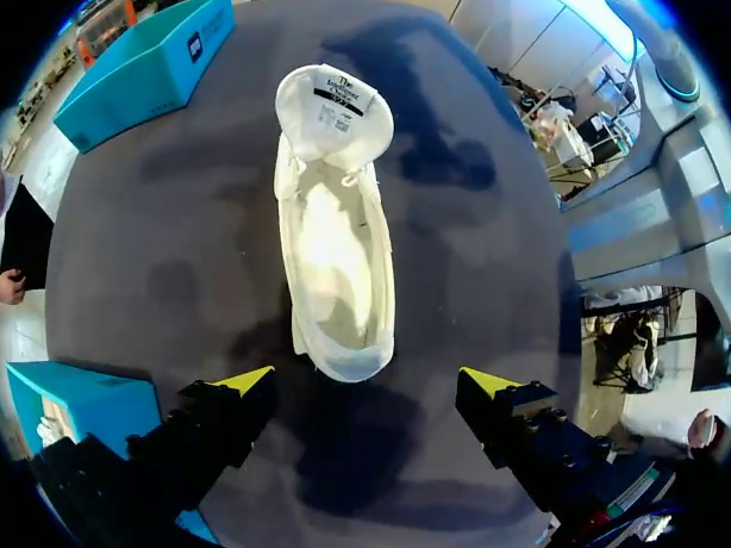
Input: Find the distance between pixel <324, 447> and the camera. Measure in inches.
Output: 8.7 inches
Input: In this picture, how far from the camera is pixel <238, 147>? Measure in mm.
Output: 267 millimetres
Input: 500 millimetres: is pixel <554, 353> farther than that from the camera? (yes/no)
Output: no
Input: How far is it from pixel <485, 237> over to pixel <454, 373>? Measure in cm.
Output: 17.6 centimetres
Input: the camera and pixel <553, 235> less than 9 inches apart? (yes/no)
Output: no
